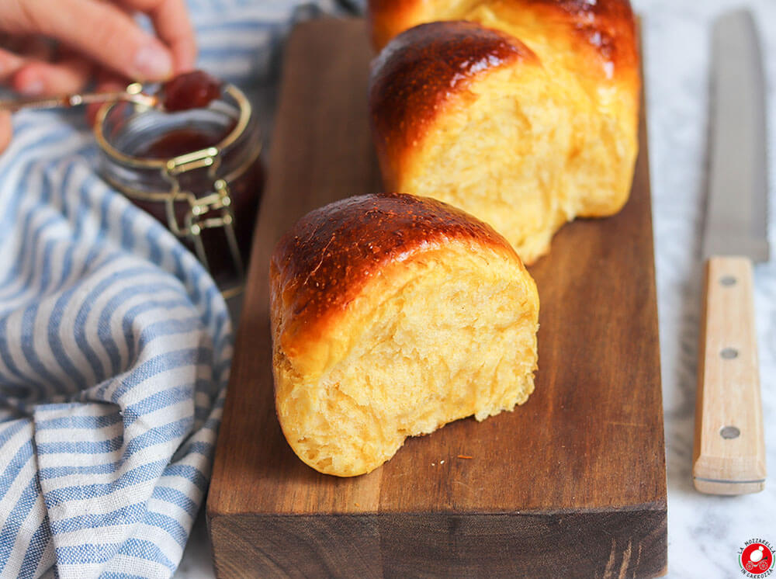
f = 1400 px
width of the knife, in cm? 2.6 cm
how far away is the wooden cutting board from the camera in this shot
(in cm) 54.9 cm
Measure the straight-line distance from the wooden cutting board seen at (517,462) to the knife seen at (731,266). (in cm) 14.9 cm
